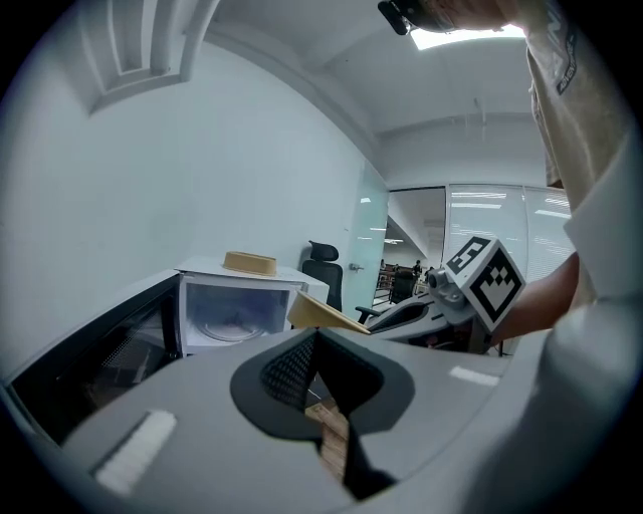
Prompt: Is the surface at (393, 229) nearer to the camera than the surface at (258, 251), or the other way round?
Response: surface at (258, 251)

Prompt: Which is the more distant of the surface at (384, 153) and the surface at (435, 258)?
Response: surface at (435, 258)

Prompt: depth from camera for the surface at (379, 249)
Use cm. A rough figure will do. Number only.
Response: 212

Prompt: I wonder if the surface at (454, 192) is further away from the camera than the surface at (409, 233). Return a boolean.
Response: False

